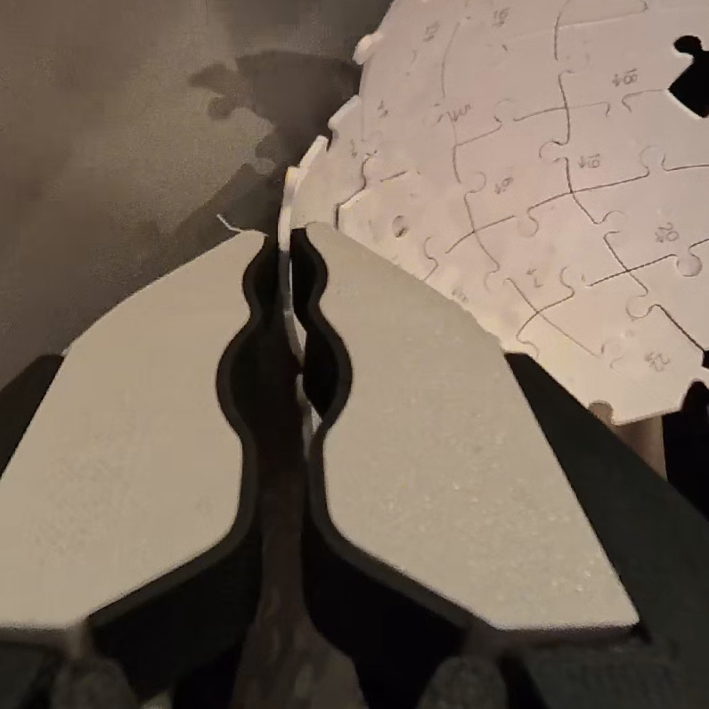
What's the distance between the point at 470,254 and the point at 439,645, in mm?
Answer:
The segment joining the point at 470,254 and the point at 439,645 has a length of 132 mm.
Could you estimate how far the point at 470,254 is from the camera, in mm?
Answer:
The distance between the lens and the point at 470,254 is 188 mm.
Need depth of the point at 452,49 from the camera. Use mm.
Answer:
The range from the camera to the point at 452,49 is 154 mm.
I'm trying to tell which is farther from the camera, the point at 701,393 or the point at 439,645.
Answer:
Of the point at 701,393 and the point at 439,645, the more remote from the camera is the point at 701,393.
